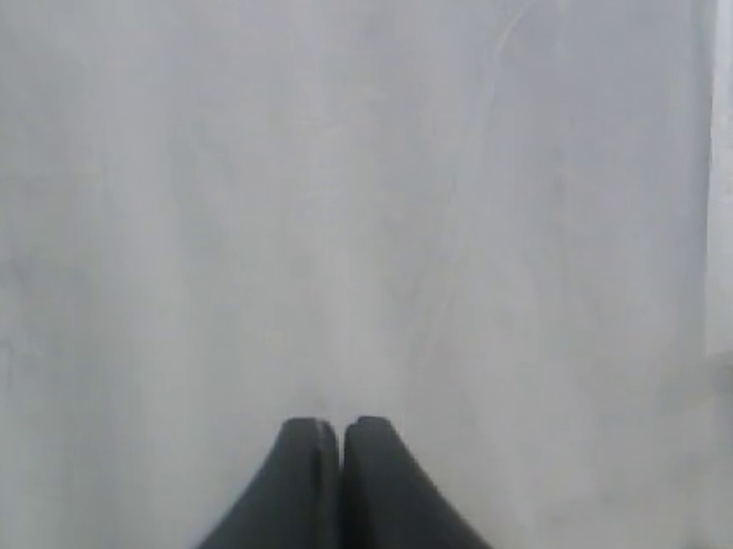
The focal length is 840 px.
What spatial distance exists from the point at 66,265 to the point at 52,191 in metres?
0.061

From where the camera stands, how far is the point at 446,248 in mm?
904

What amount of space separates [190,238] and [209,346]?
0.323ft

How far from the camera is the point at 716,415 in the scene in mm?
1115

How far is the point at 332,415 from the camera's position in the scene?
817 mm

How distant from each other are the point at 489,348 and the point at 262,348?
0.891 feet

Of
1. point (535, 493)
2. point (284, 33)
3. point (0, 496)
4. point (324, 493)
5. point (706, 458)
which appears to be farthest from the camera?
point (706, 458)

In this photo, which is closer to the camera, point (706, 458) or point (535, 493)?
point (535, 493)

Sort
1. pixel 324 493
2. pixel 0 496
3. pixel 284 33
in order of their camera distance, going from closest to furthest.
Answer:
1. pixel 324 493
2. pixel 0 496
3. pixel 284 33

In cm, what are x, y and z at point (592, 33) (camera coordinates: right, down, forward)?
(27.2, -29.0, 104.0)

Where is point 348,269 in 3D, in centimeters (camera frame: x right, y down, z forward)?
(-1.8, -0.5, 83.9)

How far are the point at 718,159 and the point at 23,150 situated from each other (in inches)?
33.62

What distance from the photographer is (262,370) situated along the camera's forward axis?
0.781 meters

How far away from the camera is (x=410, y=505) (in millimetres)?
89

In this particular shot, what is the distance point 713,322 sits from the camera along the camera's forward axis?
109.5 cm

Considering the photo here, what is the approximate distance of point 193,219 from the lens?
0.755 meters

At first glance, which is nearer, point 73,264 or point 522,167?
point 73,264

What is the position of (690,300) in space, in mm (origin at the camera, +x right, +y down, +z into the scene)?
(417, 34, 1106)

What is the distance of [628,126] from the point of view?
3.497 ft

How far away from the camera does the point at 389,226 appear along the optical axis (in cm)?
86.8

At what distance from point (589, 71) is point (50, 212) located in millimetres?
657

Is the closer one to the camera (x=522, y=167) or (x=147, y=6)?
(x=147, y=6)

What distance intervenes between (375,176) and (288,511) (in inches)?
30.97
